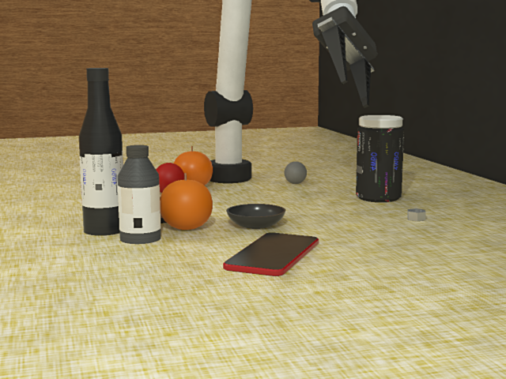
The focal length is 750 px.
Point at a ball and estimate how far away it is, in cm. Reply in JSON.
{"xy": [295, 172], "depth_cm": 138.6}
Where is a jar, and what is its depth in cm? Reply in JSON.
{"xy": [379, 158], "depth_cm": 123.0}
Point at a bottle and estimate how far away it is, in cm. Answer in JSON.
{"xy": [100, 158], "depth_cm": 102.8}
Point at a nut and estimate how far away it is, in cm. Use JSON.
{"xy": [416, 215], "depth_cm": 112.1}
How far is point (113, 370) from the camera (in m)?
0.62
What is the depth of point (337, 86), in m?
2.15
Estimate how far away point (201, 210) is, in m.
1.05
